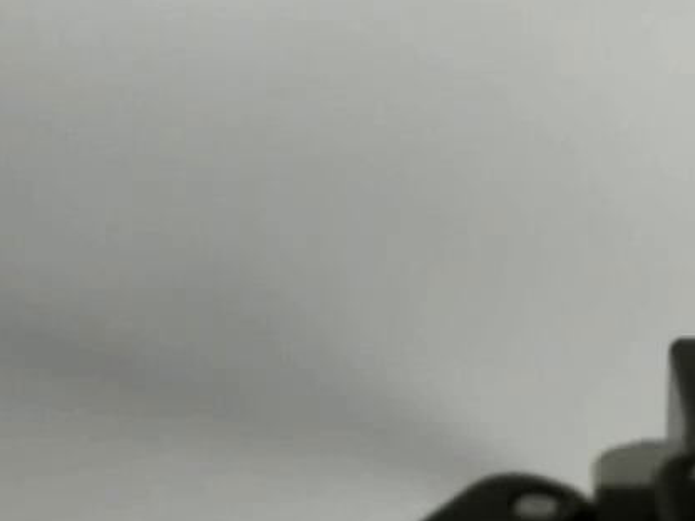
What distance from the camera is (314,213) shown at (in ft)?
0.930

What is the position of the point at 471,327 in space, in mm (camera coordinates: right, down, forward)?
(31, 17, 305)

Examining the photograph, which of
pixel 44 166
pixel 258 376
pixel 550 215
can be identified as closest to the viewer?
pixel 44 166

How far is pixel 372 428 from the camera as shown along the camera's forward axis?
11.83 inches

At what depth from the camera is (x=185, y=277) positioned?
10.85 inches

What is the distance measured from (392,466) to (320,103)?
9.1 centimetres

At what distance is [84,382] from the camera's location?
0.893 feet

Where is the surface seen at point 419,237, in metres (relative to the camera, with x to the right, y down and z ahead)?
(0.018, -0.006, 0.295)

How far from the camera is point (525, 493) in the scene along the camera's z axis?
4.74 inches

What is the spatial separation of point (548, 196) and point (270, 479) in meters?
0.096

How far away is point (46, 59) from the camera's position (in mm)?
257

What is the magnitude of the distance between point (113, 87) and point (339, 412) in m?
0.091

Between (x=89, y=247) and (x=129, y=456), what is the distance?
47 mm

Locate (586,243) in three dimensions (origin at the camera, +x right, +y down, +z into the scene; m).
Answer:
(0.062, -0.004, 0.313)

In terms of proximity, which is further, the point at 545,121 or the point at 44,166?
the point at 545,121

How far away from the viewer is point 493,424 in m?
0.313

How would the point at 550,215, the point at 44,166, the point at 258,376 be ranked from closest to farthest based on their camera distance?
the point at 44,166, the point at 258,376, the point at 550,215

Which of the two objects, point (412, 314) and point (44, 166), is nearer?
point (44, 166)

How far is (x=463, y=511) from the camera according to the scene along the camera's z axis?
11.9 cm

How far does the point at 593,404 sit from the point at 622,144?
0.070 metres

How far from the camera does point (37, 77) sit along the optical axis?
0.843 feet

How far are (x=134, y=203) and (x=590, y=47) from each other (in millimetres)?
116
